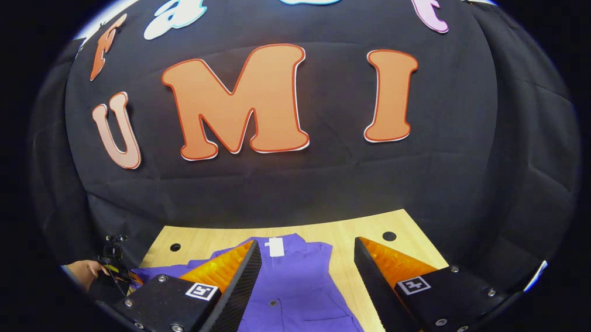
### Estimate the real-world distance between the surface at x=388, y=153 and the surface at x=270, y=251. Round it.
Around 53 cm.

### whats closer to the camera the surface at x=388, y=153 or the surface at x=396, y=38
The surface at x=396, y=38.

### Does the camera see the surface at x=174, y=199 at a greater distance than the surface at x=151, y=232?
Nope.

